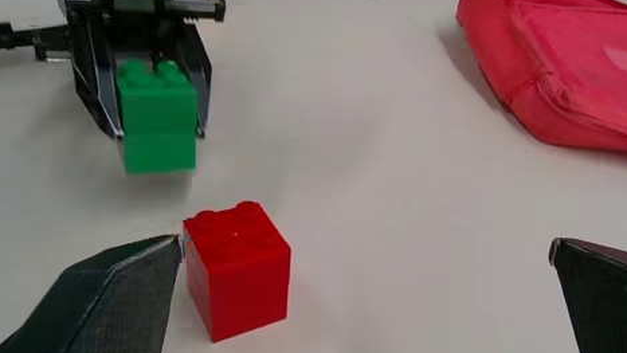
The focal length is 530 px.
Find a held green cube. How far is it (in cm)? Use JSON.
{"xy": [157, 114], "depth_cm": 22.1}
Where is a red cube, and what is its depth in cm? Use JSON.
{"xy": [236, 267], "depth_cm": 18.5}
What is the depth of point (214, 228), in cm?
19.6
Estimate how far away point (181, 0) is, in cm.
26.4
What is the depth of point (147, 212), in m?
0.253
